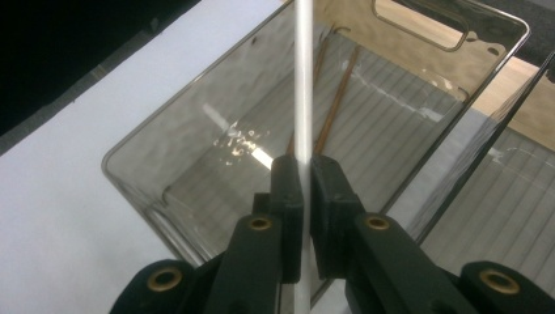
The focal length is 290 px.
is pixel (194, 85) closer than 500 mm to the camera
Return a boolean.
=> True
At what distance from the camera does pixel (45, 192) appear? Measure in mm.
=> The distance from the camera to pixel (45, 192) comes out to 267 mm.
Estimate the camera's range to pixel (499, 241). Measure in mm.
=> Pixel (499, 241) has a depth from the camera of 203 mm.
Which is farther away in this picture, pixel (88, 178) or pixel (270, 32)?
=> Depth comparison of pixel (88, 178) and pixel (270, 32): the farther is pixel (88, 178).
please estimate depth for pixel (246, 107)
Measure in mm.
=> Along the camera's viewing axis, pixel (246, 107) is 269 mm out.
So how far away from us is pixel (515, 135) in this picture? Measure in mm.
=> From the viewpoint of this photo, pixel (515, 135) is 233 mm away.
